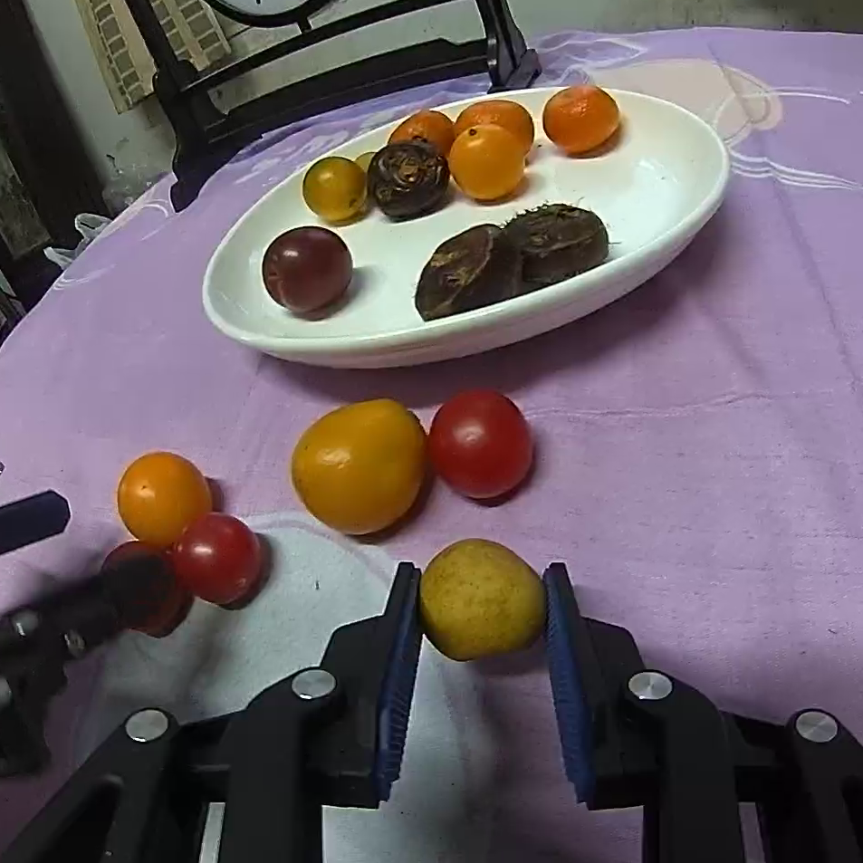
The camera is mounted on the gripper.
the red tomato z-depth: 151 mm
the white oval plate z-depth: 238 mm
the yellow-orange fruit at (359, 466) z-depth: 149 mm
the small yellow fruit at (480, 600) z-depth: 105 mm
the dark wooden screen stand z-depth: 422 mm
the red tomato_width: 30 mm
